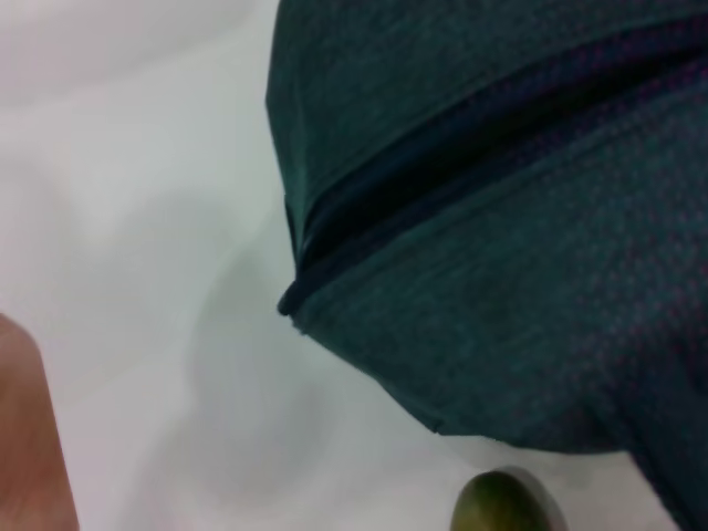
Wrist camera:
Q: closest to cam between point (350, 498) and point (134, 301)? Use a full sentence.
A: Between point (350, 498) and point (134, 301), the lens is nearest to point (350, 498).
Q: What distance is point (230, 460) from the camera at? Use a full sentence.
A: Measured from the camera, point (230, 460) is 315 millimeters away.
Q: which one closer to camera, point (318, 461) or point (128, 162)? Use a full sentence.
A: Between point (318, 461) and point (128, 162), the lens is nearest to point (318, 461).
Q: From where this photo was taken, how far away is point (248, 499)? Use a full sentence.
A: The range from the camera to point (248, 499) is 305 millimeters.
Q: What depth does the camera see point (219, 392) at? Use a full sentence.
A: The distance between the lens and point (219, 392) is 331 millimeters.
Q: how far apart point (248, 499) and point (318, 461)
Use a full sentence.
A: Measured point to point, point (248, 499) and point (318, 461) are 35 millimeters apart.
